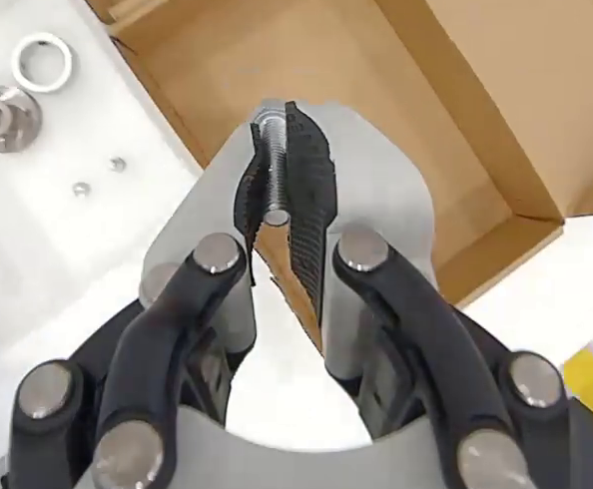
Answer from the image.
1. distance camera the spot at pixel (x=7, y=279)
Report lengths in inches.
That's 16.7 in.
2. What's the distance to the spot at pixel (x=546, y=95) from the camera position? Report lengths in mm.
Close to 377 mm.
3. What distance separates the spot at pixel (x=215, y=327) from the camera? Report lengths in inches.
Around 3.5 in.
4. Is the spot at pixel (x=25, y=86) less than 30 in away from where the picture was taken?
yes
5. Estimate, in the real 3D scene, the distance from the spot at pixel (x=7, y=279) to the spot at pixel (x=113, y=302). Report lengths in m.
About 0.088 m, straight-line.
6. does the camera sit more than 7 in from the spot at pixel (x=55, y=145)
yes
